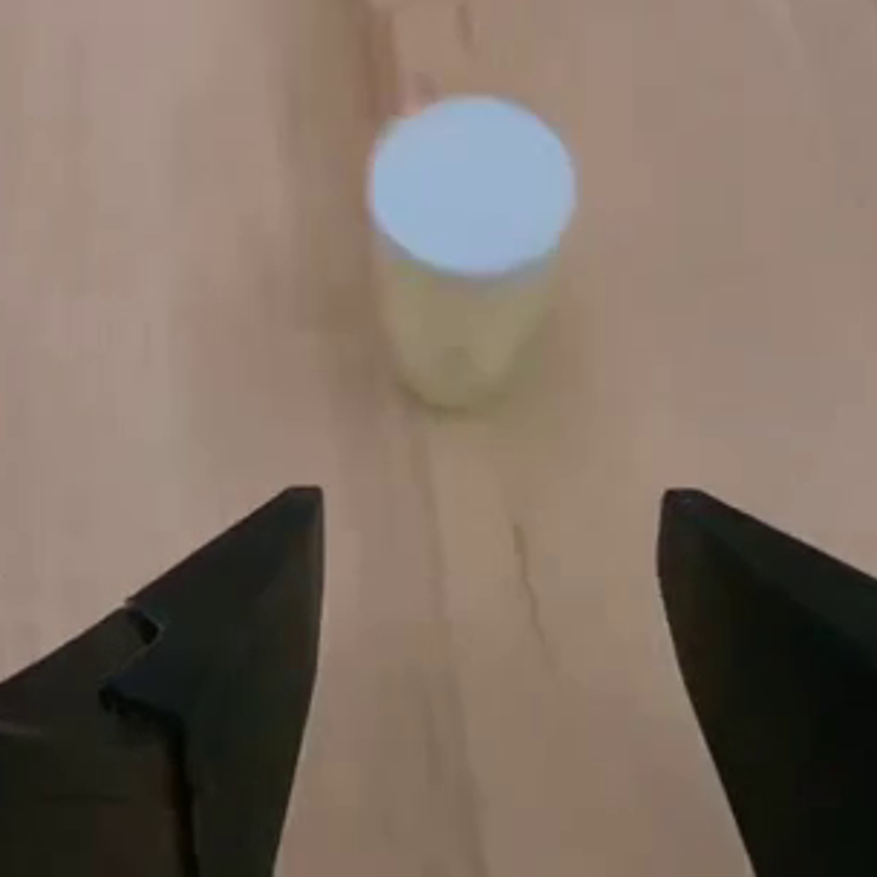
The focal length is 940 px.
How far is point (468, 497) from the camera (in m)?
0.170
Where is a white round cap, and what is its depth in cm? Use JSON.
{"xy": [468, 165], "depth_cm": 12.6}
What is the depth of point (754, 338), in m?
0.181
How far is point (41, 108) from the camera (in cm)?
19.9
